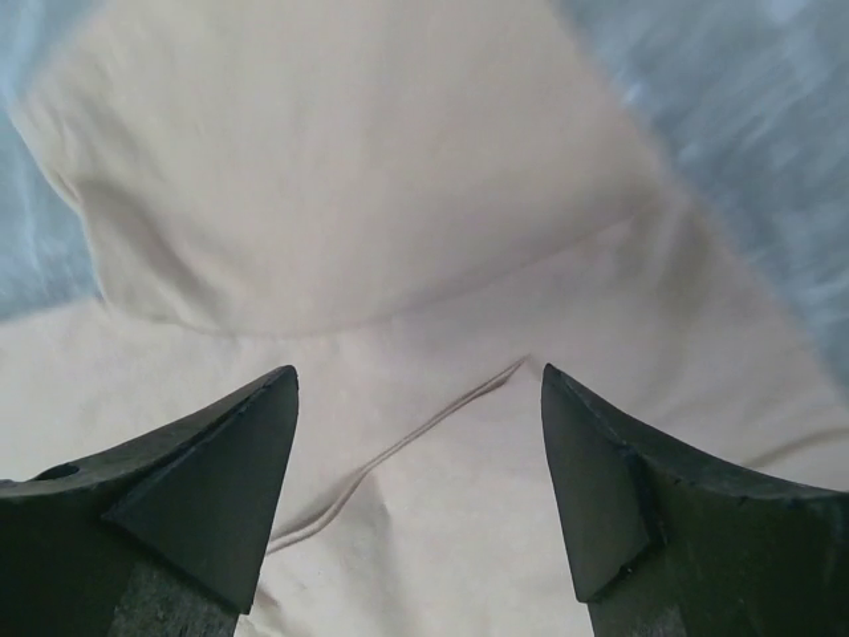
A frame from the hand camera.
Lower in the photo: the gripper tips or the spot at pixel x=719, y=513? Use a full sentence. The spot at pixel x=719, y=513 is lower in the photo.
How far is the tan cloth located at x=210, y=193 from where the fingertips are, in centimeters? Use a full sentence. The tan cloth located at x=210, y=193 sits 11.3 centimeters from the gripper's fingertips.
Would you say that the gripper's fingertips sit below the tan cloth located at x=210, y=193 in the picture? Yes.
